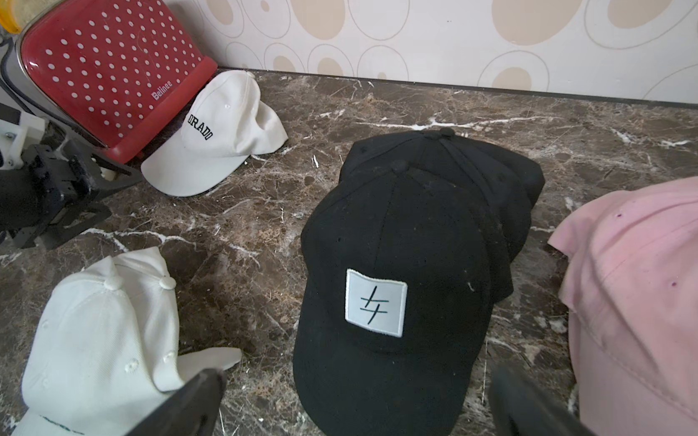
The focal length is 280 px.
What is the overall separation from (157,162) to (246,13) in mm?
322

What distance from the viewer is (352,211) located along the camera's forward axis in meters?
0.228

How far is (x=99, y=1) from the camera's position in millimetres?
440

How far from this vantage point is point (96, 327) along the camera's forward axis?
227 mm

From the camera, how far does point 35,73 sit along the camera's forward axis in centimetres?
40.0

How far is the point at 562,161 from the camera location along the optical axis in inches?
13.36

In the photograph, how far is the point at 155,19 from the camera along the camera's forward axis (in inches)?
19.86

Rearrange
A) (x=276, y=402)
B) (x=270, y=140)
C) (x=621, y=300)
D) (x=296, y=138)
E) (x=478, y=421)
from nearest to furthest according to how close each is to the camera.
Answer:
(x=621, y=300)
(x=478, y=421)
(x=276, y=402)
(x=270, y=140)
(x=296, y=138)

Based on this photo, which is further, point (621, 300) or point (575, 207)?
point (575, 207)

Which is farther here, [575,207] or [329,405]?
[575,207]

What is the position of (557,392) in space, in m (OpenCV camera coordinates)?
(0.174, 0.136, 0.226)

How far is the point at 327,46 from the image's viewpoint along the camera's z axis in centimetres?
54.3

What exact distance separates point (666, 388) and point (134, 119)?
27.75 inches

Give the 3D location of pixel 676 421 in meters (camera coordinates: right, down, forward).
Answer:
(0.200, 0.116, 0.163)

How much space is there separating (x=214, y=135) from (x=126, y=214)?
181 millimetres

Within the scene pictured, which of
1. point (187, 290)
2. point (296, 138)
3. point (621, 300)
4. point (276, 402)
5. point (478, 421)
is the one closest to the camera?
point (621, 300)

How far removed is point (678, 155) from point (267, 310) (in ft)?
1.642

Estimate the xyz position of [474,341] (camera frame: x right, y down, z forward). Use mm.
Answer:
(111, 102, 243)

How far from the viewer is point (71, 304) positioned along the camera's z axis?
9.59 inches

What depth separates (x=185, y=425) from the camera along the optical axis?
0.076 meters

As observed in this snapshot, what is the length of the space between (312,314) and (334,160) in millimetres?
221

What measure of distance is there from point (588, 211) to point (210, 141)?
49.5cm
